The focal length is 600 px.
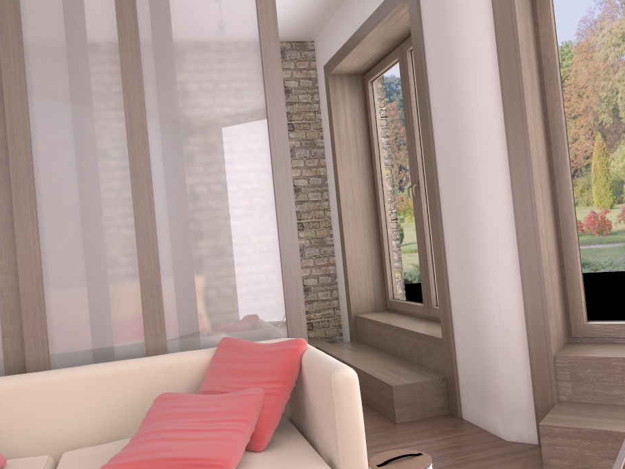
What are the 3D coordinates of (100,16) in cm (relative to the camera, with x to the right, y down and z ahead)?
(-104, -107, 295)

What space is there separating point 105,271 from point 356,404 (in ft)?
4.85

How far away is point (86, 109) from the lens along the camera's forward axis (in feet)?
9.55

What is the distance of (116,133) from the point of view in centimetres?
294

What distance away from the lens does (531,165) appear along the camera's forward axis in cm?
319

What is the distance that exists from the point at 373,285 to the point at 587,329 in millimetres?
2529

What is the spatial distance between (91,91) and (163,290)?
1029 mm

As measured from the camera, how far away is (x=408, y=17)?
4.39 meters

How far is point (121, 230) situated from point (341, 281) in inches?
131

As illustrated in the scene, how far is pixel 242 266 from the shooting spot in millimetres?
3033

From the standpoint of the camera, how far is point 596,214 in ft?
11.1

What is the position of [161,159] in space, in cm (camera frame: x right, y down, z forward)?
(-74, -37, 295)

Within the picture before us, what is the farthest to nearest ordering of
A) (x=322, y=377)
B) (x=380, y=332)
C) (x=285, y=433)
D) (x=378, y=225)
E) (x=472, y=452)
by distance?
(x=378, y=225) > (x=380, y=332) > (x=472, y=452) > (x=285, y=433) > (x=322, y=377)

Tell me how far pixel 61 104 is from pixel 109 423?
4.92 ft

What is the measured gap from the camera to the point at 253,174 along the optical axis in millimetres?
3065

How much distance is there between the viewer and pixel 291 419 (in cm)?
276

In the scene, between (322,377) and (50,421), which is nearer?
(322,377)

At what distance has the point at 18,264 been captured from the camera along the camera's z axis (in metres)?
2.79

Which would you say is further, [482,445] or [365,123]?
[365,123]

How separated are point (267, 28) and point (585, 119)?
6.02 ft

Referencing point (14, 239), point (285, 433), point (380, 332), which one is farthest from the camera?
point (380, 332)

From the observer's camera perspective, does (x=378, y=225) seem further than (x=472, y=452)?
Yes

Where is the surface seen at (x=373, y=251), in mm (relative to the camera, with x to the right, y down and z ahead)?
(584, 165, 5769)
